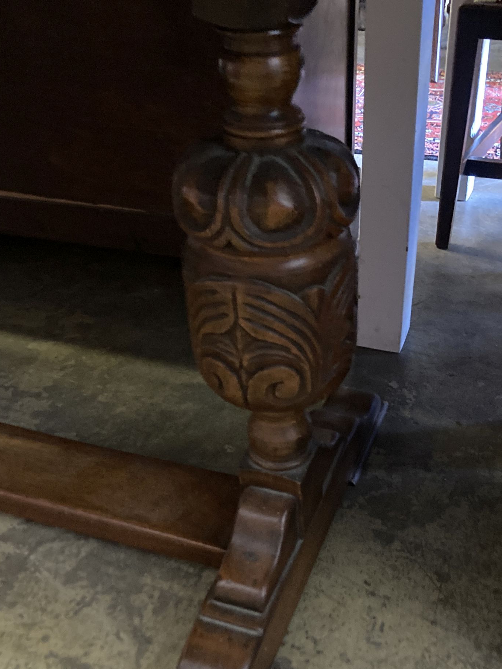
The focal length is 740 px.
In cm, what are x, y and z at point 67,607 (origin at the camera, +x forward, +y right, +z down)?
(89, -22, 33)

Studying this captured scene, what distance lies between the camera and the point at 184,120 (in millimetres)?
1265

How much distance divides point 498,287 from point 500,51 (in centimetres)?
302

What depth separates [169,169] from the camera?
132 cm

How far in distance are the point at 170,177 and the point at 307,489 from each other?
2.34ft

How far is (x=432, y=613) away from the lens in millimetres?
839

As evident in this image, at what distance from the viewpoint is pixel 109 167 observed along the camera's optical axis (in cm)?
137

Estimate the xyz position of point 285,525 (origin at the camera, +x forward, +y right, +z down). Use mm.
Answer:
(771, 37, 203)

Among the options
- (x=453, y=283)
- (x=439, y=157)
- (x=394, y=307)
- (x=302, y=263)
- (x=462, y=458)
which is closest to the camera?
(x=302, y=263)

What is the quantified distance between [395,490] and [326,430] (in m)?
0.17

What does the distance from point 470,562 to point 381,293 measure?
52 cm

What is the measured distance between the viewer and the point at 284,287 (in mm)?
644

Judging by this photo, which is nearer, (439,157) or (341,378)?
(341,378)

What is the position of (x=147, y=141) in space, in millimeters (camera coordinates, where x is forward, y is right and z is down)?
(1319, -177, -334)

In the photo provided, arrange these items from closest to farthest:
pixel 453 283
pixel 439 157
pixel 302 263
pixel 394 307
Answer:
1. pixel 302 263
2. pixel 394 307
3. pixel 453 283
4. pixel 439 157

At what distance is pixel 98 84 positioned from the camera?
4.26 feet

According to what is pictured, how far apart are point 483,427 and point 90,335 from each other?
754 millimetres

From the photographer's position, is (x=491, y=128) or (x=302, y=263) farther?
(x=491, y=128)

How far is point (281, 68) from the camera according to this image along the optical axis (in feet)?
2.04

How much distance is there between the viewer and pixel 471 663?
779 millimetres

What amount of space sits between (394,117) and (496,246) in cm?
73

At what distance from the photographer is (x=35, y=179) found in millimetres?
1450

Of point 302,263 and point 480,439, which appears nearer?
point 302,263
